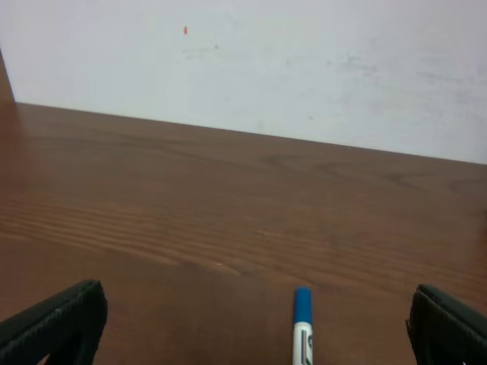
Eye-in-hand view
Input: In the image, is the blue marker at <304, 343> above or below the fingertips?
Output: below
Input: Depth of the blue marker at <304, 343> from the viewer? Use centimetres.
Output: 24.8 cm
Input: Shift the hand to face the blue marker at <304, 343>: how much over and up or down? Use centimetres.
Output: right: 3.8 cm / down: 14.6 cm
